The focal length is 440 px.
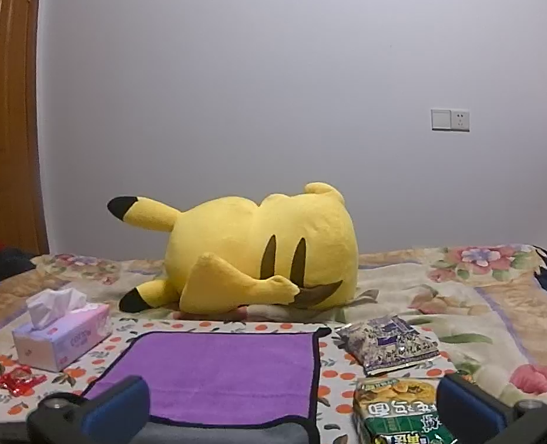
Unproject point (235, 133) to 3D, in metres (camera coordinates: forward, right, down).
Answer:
(1.852, -0.165, -0.383)

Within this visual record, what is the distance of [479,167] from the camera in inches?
67.34

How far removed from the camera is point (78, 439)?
0.227 ft

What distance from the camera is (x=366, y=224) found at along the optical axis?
5.988ft

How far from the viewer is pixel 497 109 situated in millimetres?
1659

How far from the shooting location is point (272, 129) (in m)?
1.826

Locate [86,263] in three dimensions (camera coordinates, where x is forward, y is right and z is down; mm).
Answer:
(1144, -527, 106)

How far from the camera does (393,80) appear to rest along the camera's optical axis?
5.638 feet

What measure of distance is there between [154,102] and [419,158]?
1184 mm

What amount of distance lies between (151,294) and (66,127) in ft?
4.855

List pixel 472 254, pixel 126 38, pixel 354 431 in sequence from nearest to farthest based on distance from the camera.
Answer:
pixel 354 431, pixel 472 254, pixel 126 38

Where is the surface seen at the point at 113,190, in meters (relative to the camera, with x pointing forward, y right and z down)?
(1.977, -0.762, -0.163)

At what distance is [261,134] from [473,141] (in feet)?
2.977

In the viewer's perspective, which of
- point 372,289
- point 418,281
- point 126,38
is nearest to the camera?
point 372,289

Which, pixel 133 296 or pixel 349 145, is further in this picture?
pixel 349 145

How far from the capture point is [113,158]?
6.400 feet

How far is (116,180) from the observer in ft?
6.451

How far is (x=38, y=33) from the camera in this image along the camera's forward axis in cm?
191.1

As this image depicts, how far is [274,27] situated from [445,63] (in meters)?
0.743

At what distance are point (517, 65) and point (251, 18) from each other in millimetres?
1176

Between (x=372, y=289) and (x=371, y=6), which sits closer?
(x=372, y=289)

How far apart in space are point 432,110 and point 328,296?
4.102 feet

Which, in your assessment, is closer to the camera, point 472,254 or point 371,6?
point 472,254
